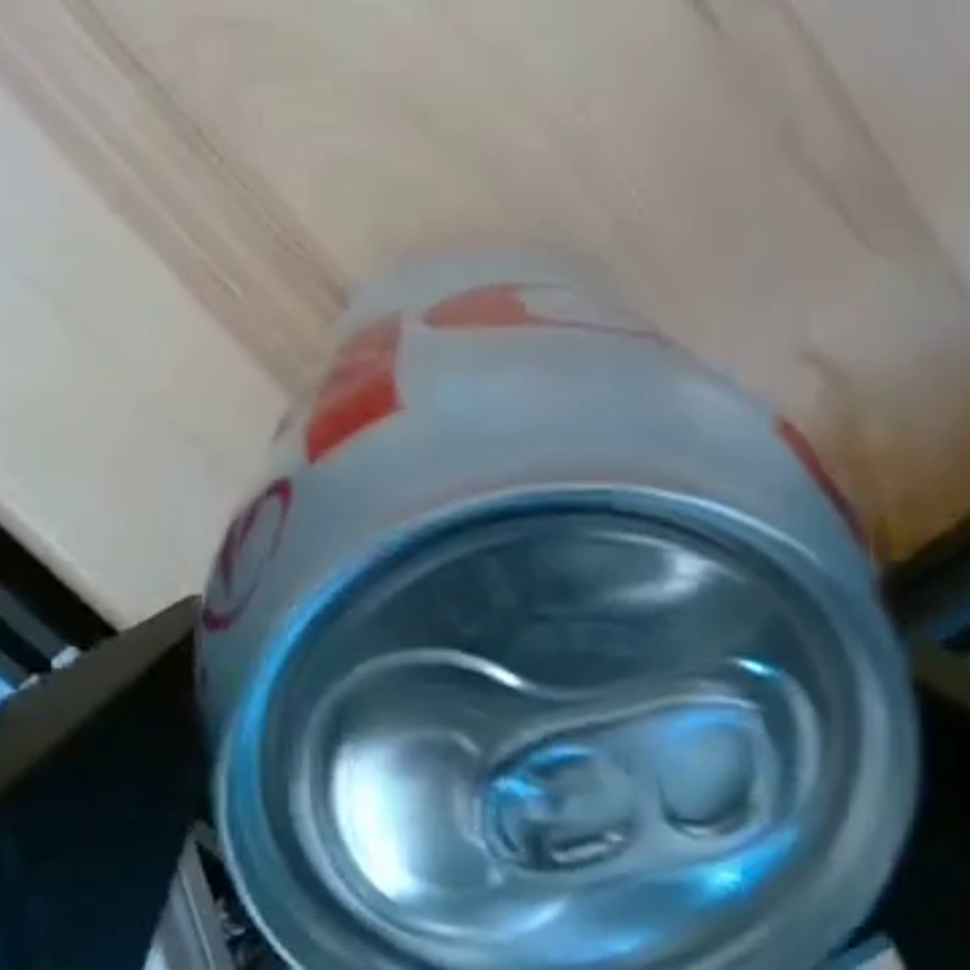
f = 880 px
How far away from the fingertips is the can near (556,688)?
4.2 centimeters
